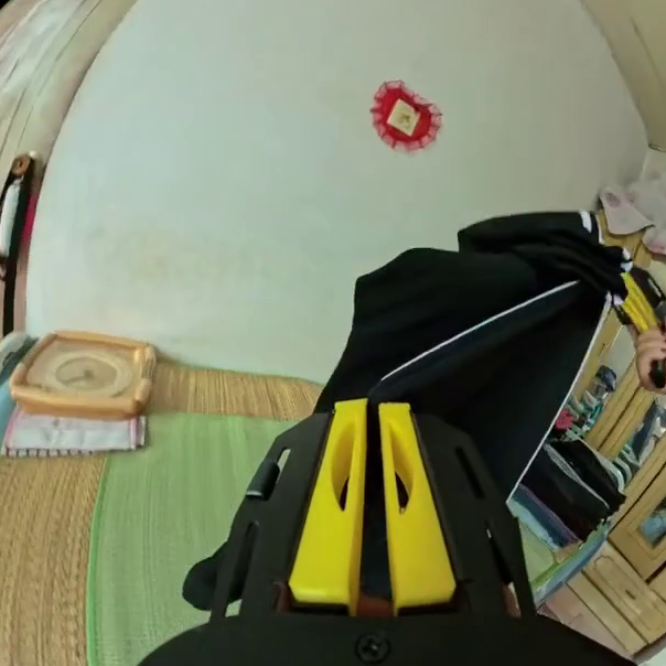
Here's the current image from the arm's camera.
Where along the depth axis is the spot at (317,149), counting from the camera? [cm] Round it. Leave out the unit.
104

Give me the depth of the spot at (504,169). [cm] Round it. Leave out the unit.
125

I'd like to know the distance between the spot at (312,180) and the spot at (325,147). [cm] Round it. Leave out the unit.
13

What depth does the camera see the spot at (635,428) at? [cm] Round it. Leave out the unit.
130

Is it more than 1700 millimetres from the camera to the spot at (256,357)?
no

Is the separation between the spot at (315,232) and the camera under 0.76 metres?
no

